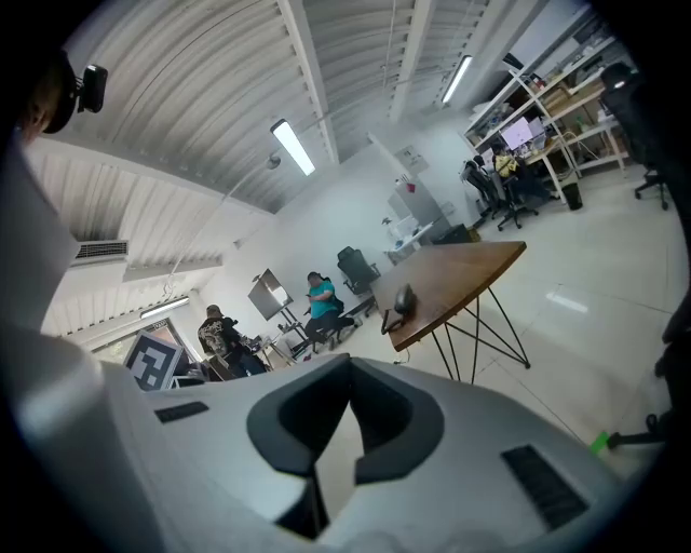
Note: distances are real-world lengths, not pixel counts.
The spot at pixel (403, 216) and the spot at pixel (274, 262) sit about 2.59 metres from each other.
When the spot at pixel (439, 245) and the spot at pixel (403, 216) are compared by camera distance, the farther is the spot at pixel (403, 216).
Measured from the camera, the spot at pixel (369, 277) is 2.65 metres away.
